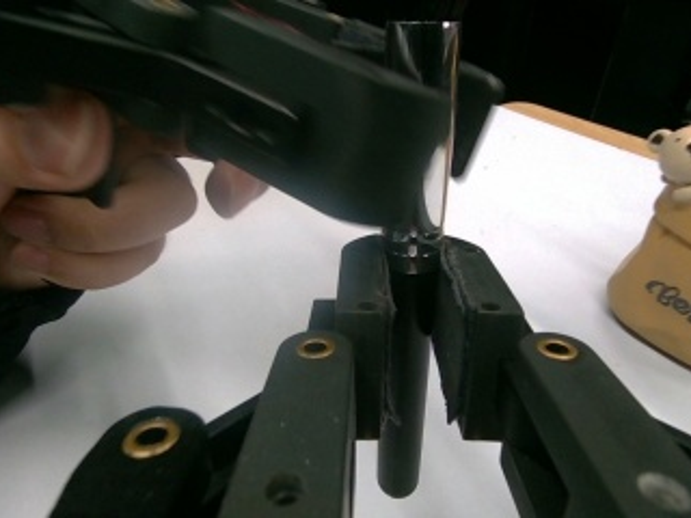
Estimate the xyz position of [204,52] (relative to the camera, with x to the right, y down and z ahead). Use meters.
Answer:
(-0.023, -0.033, 0.076)

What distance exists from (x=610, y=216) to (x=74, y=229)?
322 millimetres

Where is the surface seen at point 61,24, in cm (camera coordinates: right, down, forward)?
(-4.4, -3.6, 7.5)

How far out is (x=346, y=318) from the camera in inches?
2.85

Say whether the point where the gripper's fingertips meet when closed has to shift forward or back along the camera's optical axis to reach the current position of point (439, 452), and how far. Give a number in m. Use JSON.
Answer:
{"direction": "forward", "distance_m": 0.066}

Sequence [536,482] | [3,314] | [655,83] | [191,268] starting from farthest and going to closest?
[655,83] > [191,268] > [3,314] > [536,482]

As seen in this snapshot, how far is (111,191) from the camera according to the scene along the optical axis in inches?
5.02

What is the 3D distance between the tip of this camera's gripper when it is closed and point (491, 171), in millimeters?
306

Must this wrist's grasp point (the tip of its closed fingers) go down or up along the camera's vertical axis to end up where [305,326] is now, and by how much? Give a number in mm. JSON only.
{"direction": "down", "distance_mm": 28}

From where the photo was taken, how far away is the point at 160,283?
27.0 cm

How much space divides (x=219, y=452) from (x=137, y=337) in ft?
0.630

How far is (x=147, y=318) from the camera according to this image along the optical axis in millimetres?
247

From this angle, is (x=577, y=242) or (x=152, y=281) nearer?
(x=152, y=281)

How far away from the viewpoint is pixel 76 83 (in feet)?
0.260

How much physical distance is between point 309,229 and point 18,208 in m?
0.193

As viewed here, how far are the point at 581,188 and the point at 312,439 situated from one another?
365 millimetres

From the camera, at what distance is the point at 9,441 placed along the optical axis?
190 millimetres

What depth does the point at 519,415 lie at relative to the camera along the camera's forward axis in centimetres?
7.0

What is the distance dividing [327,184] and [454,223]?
0.843 feet

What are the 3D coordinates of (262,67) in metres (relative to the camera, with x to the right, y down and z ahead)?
(-0.013, -0.029, 0.072)

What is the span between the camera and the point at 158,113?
0.086m

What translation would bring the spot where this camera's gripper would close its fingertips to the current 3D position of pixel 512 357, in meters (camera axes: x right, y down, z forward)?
(0.012, 0.009, -0.040)

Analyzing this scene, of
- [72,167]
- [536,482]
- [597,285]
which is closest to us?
[536,482]

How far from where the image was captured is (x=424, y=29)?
0.075 meters

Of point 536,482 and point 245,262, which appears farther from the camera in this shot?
point 245,262

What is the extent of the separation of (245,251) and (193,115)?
0.720 ft

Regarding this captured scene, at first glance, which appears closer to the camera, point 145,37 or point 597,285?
point 145,37
